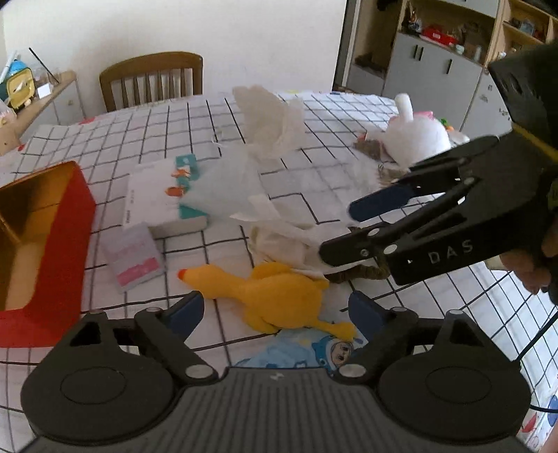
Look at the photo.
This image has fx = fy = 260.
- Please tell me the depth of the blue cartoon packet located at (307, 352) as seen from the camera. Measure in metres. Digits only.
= 0.167
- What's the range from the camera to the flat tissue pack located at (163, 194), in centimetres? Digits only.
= 24.3
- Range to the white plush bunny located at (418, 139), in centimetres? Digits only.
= 30.5
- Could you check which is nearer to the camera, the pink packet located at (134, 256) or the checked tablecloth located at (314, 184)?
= pink packet
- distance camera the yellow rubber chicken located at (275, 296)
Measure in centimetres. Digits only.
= 17.4
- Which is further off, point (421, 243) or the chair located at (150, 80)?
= chair located at (150, 80)
